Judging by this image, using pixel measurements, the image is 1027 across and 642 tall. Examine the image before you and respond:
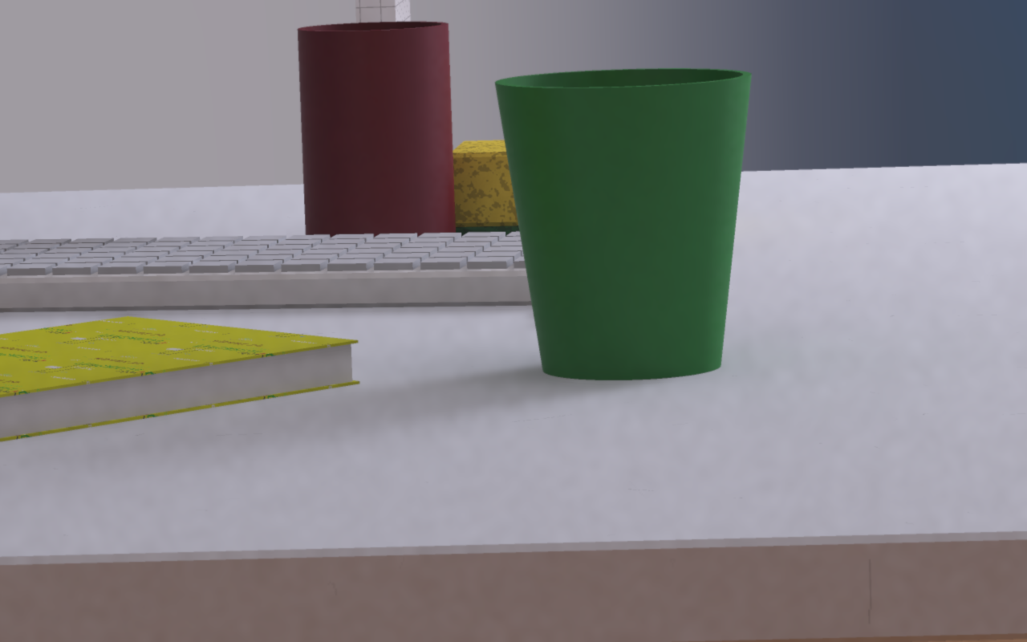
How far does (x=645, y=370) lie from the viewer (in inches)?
59.78

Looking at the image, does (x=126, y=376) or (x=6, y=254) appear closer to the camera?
(x=126, y=376)

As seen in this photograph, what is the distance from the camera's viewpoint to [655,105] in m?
1.496

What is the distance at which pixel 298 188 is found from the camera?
2.275m

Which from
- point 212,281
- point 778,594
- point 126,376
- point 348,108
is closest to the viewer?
point 778,594

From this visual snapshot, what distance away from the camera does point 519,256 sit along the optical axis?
5.840ft

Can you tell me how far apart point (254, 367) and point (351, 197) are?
0.440 m

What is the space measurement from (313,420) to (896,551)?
1.003ft

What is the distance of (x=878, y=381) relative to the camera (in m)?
1.496

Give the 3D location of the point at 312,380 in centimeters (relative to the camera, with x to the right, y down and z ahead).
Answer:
(-7.0, 2.1, 151.9)

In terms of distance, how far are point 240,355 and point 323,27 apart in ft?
1.632

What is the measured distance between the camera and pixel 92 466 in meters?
1.367

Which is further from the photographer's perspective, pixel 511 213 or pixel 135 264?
pixel 511 213

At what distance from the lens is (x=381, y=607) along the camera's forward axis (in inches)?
47.50

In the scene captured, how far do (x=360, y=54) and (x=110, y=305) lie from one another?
0.215 metres

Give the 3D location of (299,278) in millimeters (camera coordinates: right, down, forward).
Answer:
(-86, -17, 1754)

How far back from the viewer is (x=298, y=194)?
2.240 meters
